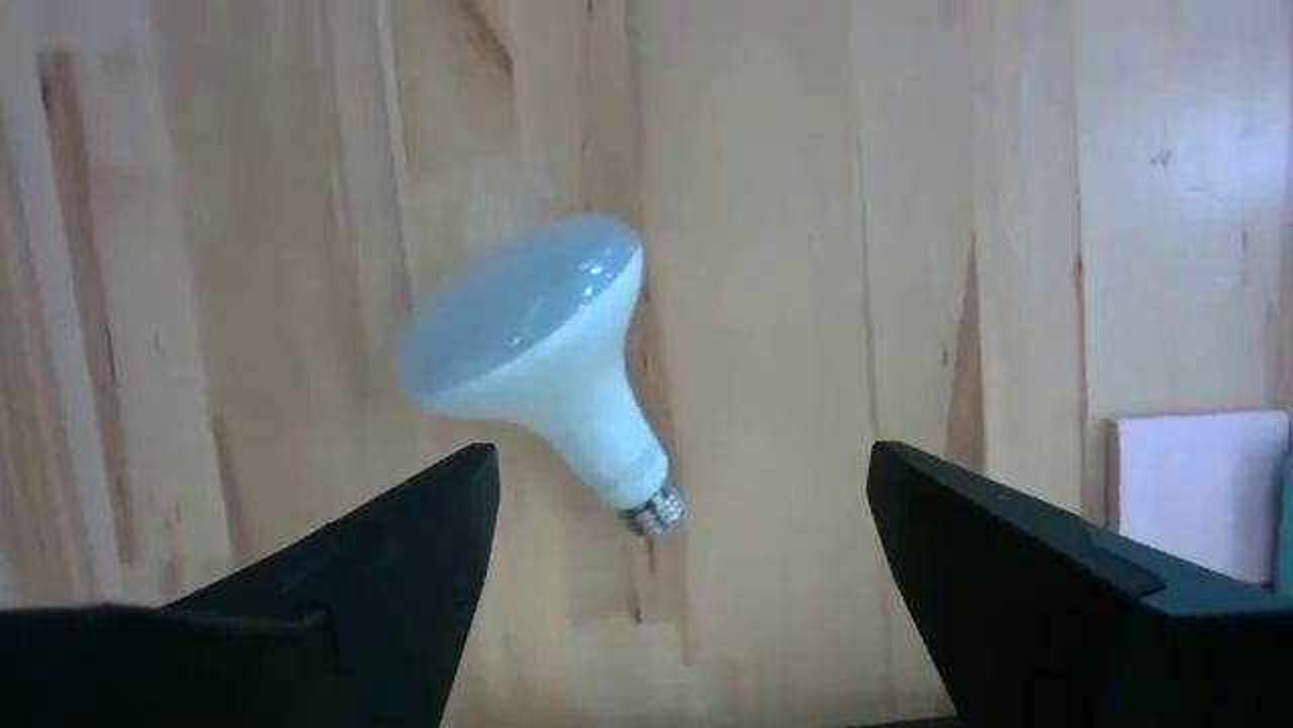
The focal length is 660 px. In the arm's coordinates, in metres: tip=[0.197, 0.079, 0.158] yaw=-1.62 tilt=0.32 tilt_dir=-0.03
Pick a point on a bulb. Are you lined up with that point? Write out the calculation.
Bulb: pixel (538, 375)
Where the gripper would land: (674, 391)
Gap right in the picture: about -0.045 m
Gap up in the picture: about 0.011 m
Picture right, in the arm's axes = (cos(yaw), sin(yaw)) = (cos(-1.62), sin(-1.62)) = (-0.049, -0.999)
Picture up, in the arm's axes = (-sin(yaw), cos(yaw)) = (0.999, -0.049)
Move = gap right * picture right + gap up * picture up = -0.045 * (-0.049, -0.999) + 0.011 * (0.999, -0.049) = (0.013, 0.044) m
New position = tip + move = (0.197, 0.079) + (0.013, 0.044) = (0.210, 0.123) m
Distance to move = sqrt(0.013^2 + 0.044^2) = 0.046 m
Lined up (within 0.02 m)? 0.046 >= 0.02, so no
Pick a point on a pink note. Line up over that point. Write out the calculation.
Pink note: pixel (1197, 492)
Where the gripper would land: (674, 391)
Gap right in the picture: about 0.227 m
Gap up in the picture: about -0.045 m
Picture right, in the arm's axes = (cos(yaw), sin(yaw)) = (cos(-1.62), sin(-1.62)) = (-0.049, -0.999)
Picture up, in the arm's axes = (-sin(yaw), cos(yaw)) = (0.999, -0.049)
Move = gap right * picture right + gap up * picture up = 0.227 * (-0.049, -0.999) + (-0.045) * (0.999, -0.049) = (-0.056, -0.225) m
New position = tip + move = (0.197, 0.079) + (-0.056, -0.225) = (0.141, -0.146) m
Distance to move = sqrt((-0.056)^2 + (-0.225)^2) = 0.232 m
Lined up already (within 0.02 m)? 0.232 >= 0.02, so no
